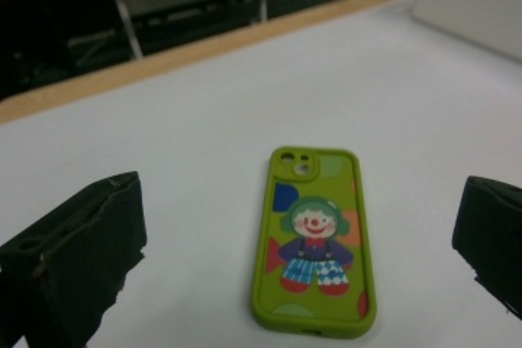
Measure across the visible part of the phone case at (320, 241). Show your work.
True span ≈ 7.3 cm
Edge pixels: (260, 238), (368, 245)
Apparent span = sqrt((368 - 260)^2 + (245 - 238)^2) = 108 px
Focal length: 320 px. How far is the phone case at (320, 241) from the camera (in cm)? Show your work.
Distance from the camera = focal length * true span / apparent span = 320 * 7.3 / 108 = 21.6 cm
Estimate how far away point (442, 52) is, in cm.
41.4
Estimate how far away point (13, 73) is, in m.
1.516
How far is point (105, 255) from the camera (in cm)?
7.1
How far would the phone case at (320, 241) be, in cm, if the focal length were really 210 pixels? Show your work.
Distance from the camera = focal length * true span / apparent span = 210 * 7.3 / 108 = 14.2 cm
